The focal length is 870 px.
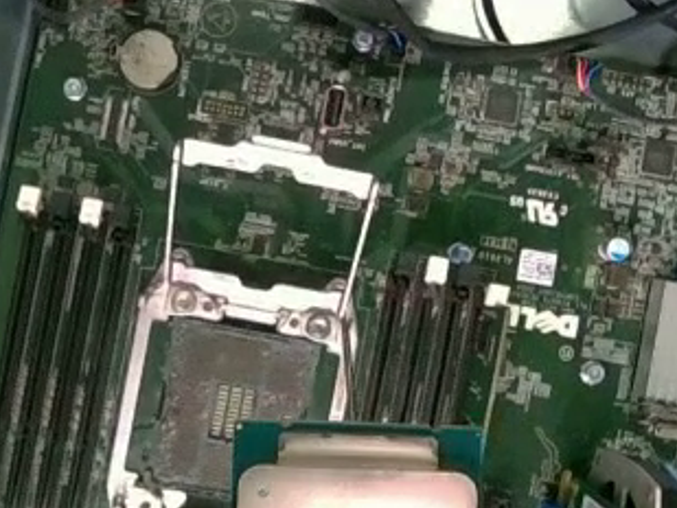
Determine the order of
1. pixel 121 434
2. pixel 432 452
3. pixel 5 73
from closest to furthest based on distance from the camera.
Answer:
pixel 432 452, pixel 5 73, pixel 121 434

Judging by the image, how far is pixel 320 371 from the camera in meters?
0.300

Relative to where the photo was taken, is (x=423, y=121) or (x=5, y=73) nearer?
(x=5, y=73)

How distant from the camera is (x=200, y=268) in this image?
0.978 feet

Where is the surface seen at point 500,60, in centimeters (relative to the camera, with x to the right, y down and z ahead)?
(5.5, -6.6, 29.5)

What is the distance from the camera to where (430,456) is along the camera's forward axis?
161 mm

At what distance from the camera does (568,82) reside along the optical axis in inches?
12.03

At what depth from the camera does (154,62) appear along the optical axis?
11.40 inches

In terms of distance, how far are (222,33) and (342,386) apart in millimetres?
128

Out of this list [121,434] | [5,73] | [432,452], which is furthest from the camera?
[121,434]

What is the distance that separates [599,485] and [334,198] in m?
0.126

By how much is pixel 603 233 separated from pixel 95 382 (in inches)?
7.19

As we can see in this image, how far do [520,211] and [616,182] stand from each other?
36 mm

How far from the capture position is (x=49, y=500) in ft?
0.972

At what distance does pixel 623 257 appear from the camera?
30.2cm

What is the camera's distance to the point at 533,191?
12.04 inches

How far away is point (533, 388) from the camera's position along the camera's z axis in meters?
0.308

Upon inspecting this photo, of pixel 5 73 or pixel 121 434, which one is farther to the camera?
pixel 121 434

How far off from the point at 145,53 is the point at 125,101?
0.018 metres

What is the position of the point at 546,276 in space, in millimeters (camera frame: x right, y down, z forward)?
(72, 8, 306)

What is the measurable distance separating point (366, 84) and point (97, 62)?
93mm

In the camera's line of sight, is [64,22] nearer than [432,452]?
No

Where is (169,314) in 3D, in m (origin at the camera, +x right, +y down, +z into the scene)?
(-0.057, 0.020, 0.295)
